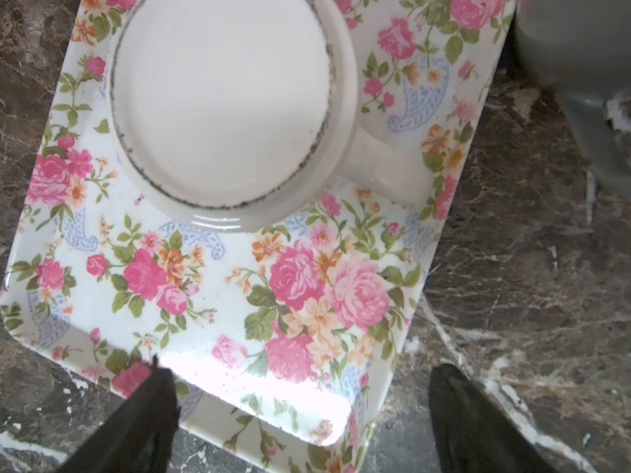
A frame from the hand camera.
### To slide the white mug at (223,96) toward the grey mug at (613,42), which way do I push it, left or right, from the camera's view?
right

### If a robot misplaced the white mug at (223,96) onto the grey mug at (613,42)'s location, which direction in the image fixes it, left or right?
left

